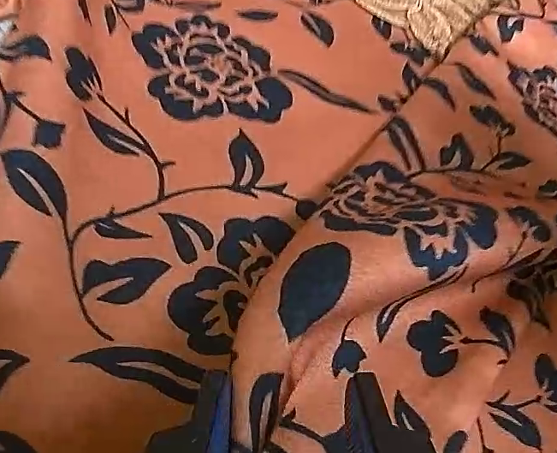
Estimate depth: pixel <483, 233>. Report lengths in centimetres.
17 cm.

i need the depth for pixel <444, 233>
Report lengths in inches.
7 in.

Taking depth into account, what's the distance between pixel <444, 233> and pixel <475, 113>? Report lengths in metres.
0.12 m.

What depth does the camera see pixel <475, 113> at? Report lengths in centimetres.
26 cm.

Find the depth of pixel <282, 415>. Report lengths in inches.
6 in.

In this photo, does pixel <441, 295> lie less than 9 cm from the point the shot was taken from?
No.

